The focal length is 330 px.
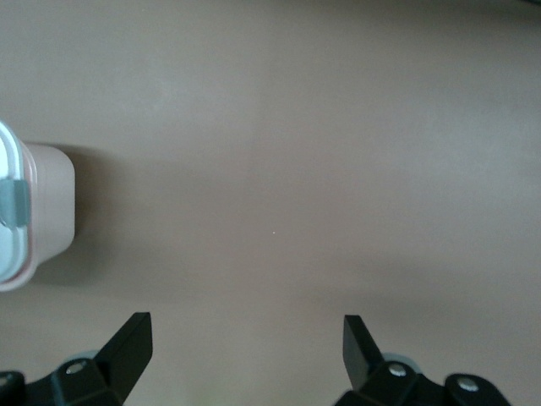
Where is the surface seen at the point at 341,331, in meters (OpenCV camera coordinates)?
(0.130, 0.240, 0.618)

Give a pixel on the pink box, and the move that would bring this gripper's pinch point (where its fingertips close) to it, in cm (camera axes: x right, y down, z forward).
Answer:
[38,211], offset (-33.1, -4.9, 31.0)

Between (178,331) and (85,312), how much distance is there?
0.186m

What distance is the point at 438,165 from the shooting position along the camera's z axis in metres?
0.576

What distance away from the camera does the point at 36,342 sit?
0.643 meters

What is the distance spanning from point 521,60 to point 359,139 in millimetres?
301

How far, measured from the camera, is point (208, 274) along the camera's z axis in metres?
0.613

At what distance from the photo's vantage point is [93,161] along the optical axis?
59.5 cm

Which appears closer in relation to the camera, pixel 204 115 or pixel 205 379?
pixel 204 115

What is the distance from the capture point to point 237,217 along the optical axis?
0.599 meters

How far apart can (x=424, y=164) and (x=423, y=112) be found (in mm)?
91

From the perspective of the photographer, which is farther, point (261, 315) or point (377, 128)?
point (261, 315)

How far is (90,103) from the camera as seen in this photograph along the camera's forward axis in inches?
22.91

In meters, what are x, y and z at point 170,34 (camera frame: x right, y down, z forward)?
(-0.177, -0.295, 0.563)

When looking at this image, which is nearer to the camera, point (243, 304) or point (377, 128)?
point (377, 128)

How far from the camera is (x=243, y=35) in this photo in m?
0.560

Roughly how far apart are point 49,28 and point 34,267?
41.5cm

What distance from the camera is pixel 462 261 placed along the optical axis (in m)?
0.595
